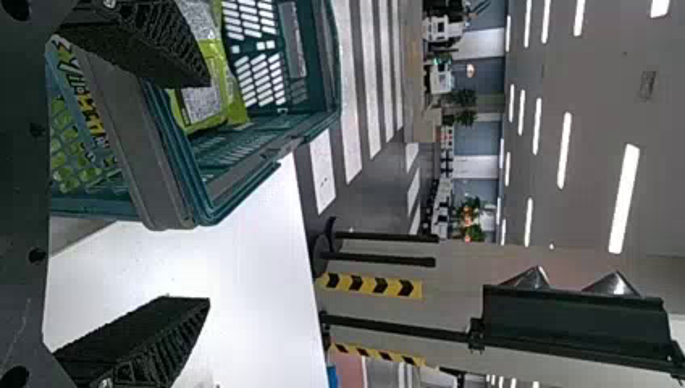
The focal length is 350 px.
Of the spot at pixel [456, 215] and the spot at pixel [441, 267], the shallower in depth is the spot at pixel [441, 267].
Of the spot at pixel [672, 157] and the spot at pixel [430, 125], the shallower in depth is the spot at pixel [672, 157].
Of the spot at pixel [275, 296] and the spot at pixel [448, 217], the shallower in depth is the spot at pixel [275, 296].
